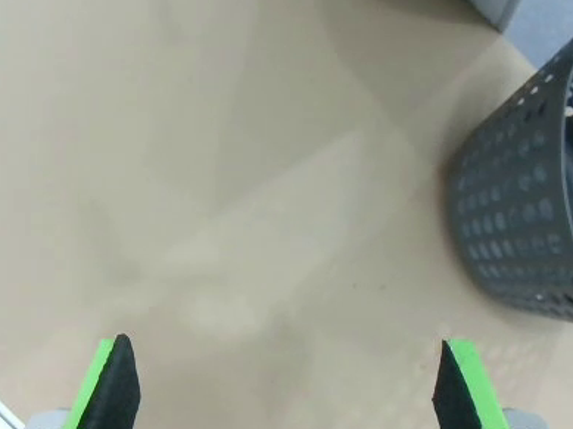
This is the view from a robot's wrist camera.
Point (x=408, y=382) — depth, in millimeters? 454
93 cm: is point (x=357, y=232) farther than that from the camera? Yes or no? No
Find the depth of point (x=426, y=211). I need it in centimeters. 48.3
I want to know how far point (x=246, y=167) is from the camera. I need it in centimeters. 45.2
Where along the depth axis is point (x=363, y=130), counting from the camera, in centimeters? 48.1
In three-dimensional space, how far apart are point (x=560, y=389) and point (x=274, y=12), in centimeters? 47.8
